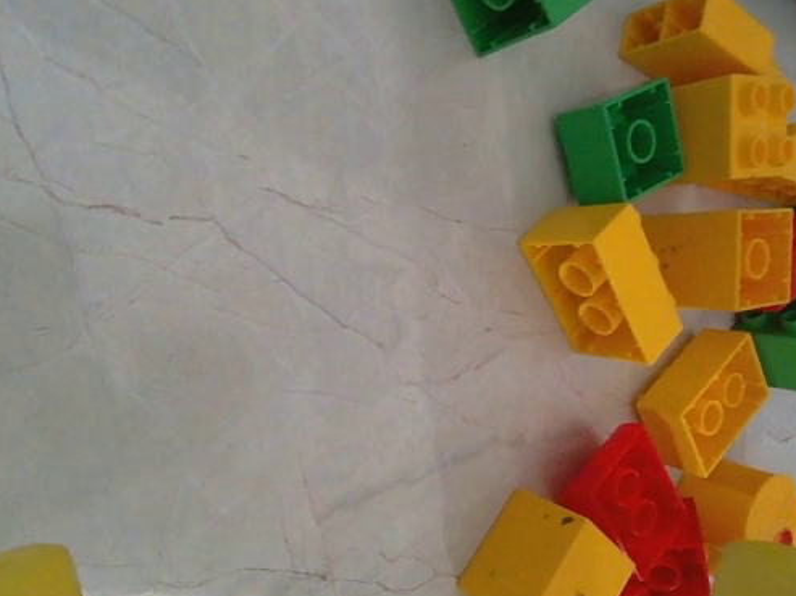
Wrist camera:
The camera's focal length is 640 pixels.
1. A horizontal scan of the image sees the yellow lego near (x=701, y=401) before the small yellow plastic brick near (x=544, y=579). At which edge, right or left, does the scan finish?
A. right B. left
B
2. If a laser pointer's dot moved from the small yellow plastic brick near (x=544, y=579) to the yellow lego near (x=701, y=401) on a screen displaying this picture, would it travel right or left?
A. left B. right
B
3. A horizontal line sweeps down the photo from the top edge. Which of the small yellow plastic brick near (x=544, y=579) or the yellow lego near (x=701, y=401) does it touch first?
A. the yellow lego B. the small yellow plastic brick
A
